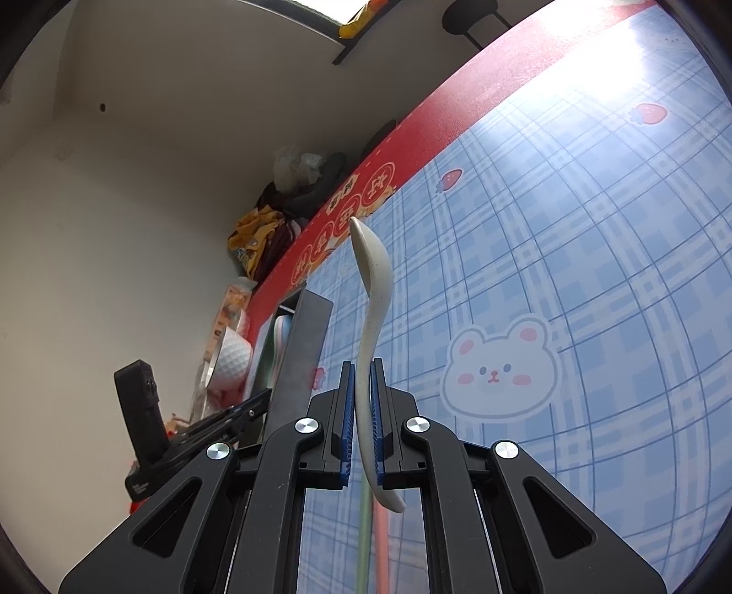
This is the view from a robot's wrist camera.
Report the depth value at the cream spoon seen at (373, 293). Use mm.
124 mm
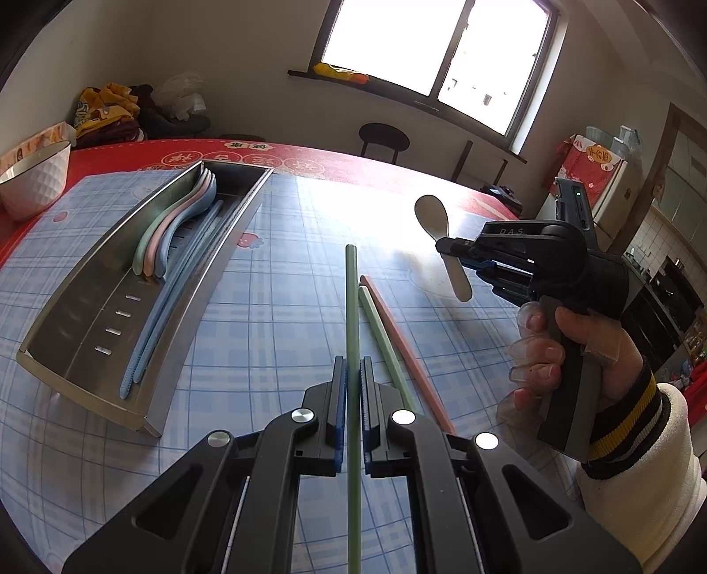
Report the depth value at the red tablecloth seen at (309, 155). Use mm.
485 mm
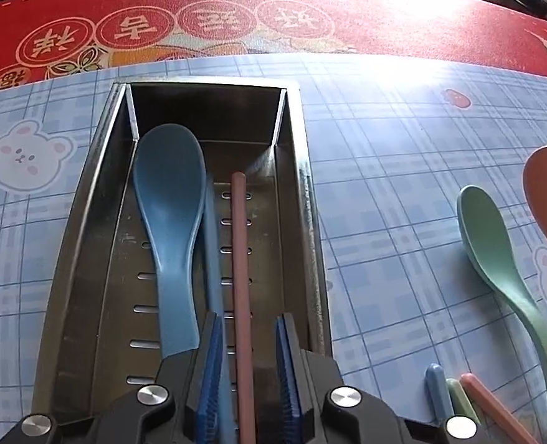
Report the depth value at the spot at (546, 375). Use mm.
147 mm
